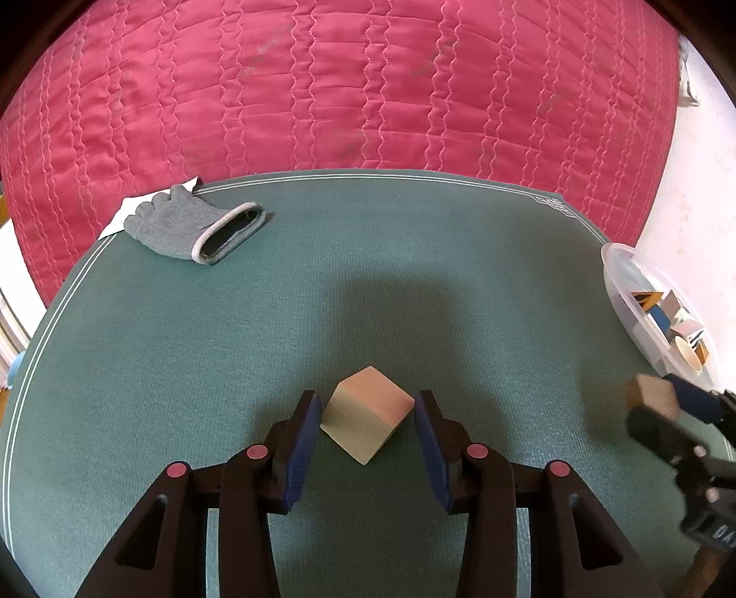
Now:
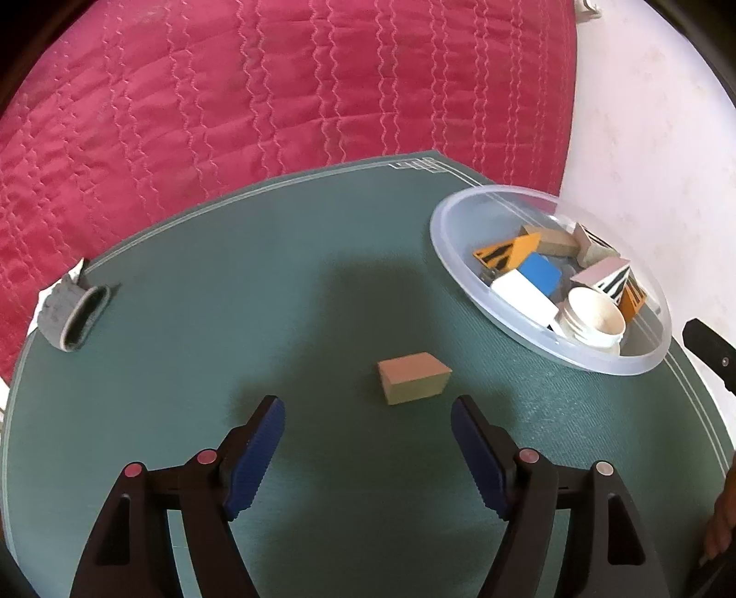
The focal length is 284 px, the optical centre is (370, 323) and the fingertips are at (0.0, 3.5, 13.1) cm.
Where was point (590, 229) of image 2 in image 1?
[678, 297]
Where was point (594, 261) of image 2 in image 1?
[680, 320]
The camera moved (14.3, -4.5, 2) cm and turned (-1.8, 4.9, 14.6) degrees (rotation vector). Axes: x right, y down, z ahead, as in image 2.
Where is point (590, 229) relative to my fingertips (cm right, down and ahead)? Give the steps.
In image 1: (678, 297)
Lens distortion: too large to triangulate
Depth ≈ 20.7 cm
Right of the camera ≈ 21.8 cm
Down from the camera ≈ -9.3 cm
From the fingertips = (right, down, depth) - fingertips = (21.8, -9.3, 20.7) - (0.0, 3.5, 13.1) = (21.8, -12.8, 7.6) cm
Between the fingers? no
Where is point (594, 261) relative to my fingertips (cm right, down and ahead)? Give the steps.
In image 1: (680, 320)
Lens distortion: too large to triangulate
Depth ≈ 20.1 cm
Right of the camera ≈ 21.1 cm
Down from the camera ≈ -5.8 cm
From the fingertips = (right, down, depth) - fingertips = (21.1, -5.8, 20.1) - (0.0, 3.5, 13.1) = (21.1, -9.3, 7.0) cm
Between the fingers? no
